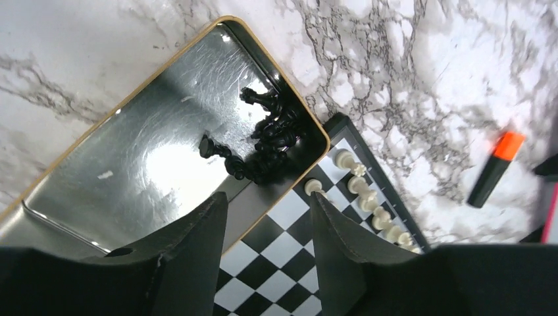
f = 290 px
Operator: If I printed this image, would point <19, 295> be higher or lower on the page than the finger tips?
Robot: lower
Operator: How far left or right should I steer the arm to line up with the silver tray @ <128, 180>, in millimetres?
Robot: 107 mm left
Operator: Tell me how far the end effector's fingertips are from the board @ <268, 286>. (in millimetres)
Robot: 173 mm
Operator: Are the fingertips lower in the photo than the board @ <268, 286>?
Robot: no
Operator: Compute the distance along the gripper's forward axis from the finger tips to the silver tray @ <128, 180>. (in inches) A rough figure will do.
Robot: 2 in
